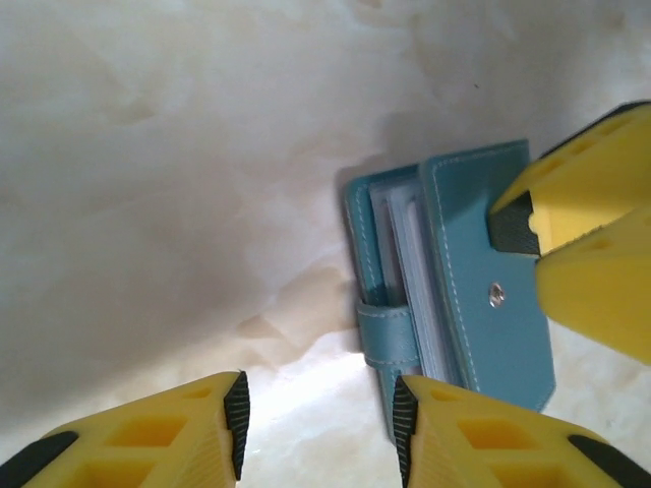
If I'm looking through this camera, how far away is the card holder at (478, 275) in centimeters? Digits only. -> 13.3
Depth-wise, the spot at (433, 433) or the spot at (581, 115): which comes first? -> spot at (433, 433)
Say the depth of the spot at (556, 433). I need it in centimeters. Digits only. -> 6.3
Which object lies further away from the lens, the spot at (190, 117) or the spot at (353, 340)? -> spot at (353, 340)
What is the depth value of the spot at (183, 184) in centimeters? Digits only. -> 11.2
Less than 7 centimetres between the lens and the spot at (252, 258)? -> No.
